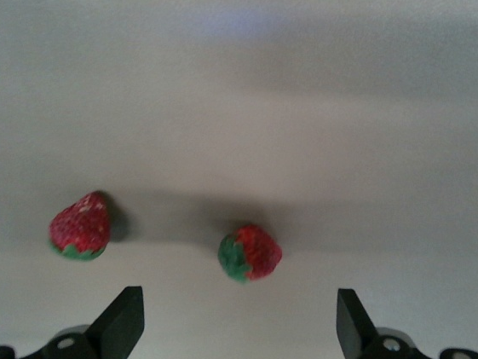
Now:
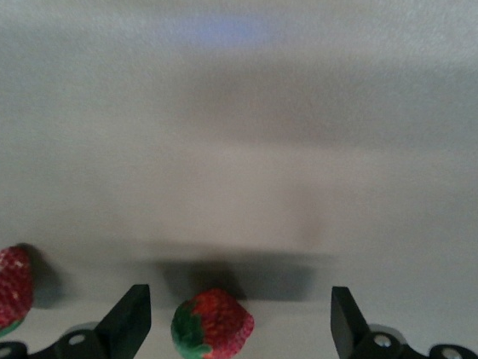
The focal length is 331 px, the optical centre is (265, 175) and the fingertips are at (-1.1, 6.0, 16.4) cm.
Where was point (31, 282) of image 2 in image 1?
[108, 220]
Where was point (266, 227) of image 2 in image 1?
[292, 174]
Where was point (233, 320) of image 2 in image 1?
[267, 248]
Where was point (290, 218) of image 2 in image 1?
[311, 167]
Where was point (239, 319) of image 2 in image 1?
[271, 248]
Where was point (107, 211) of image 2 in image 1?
[165, 164]
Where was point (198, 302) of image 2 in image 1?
[239, 234]
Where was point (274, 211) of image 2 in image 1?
[299, 161]
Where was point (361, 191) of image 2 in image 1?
[370, 143]
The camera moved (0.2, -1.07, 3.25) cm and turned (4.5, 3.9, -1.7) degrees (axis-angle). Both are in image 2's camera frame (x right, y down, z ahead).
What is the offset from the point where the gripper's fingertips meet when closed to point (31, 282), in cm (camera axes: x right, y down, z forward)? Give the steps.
Match in image 1: (108, 220)
Lens distortion: small
With the camera's turn undone = (108, 220) rotated by (-4.5, -3.9, 1.7) degrees = (75, 244)
Shift in x = 75 - 31 = 44 px
Pixels from centre = 75 - 265 = -190 px
Depth = (focal length · move right - pixels from centre · move ahead) / shift = (331 · 0.2 - (-190) · 3.25) / 44 = (66.2 - (-617.5)) / 44 = 683.7 / 44 = 15.5 cm
Right of the camera ≈ -11.1 cm
Down from the camera ≈ 5.1 cm
From the fingertips = (right, down, depth) - fingertips = (-11.1, 5.1, 15.5) - (-1.1, 6.0, 16.4) = (-10.0, -0.9, -0.9) cm
Between the fingers? no
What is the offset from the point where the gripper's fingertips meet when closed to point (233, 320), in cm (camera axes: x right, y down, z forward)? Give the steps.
Match in image 1: (267, 248)
Lens distortion: small
With the camera's turn undone = (267, 248) rotated by (-4.5, -3.9, 1.7) degrees = (242, 276)
Shift in y = 276 - 320 = -44 px
Pixels from centre = 276 - 175 = 101 px
Depth = (focal length · move down - pixels from centre · move ahead) / shift = (331 · (-1.07) - 101 · 3.25) / (-44) = (-354.17 - 328.25) / (-44) = -682.42 / (-44) = 15.5 cm
Right of the camera = (x - centre x) · depth / focal length = (233 - 265) · 15.5 / 331 = -1.5 cm
Down from the camera = (y - centre y) · depth / focal length = (320 - 175) · 15.5 / 331 = 6.8 cm
From the fingertips = (right, down, depth) - fingertips = (-1.5, 6.8, 15.5) - (-1.1, 6.0, 16.4) = (-0.4, 0.8, -0.9) cm
Between the fingers? yes
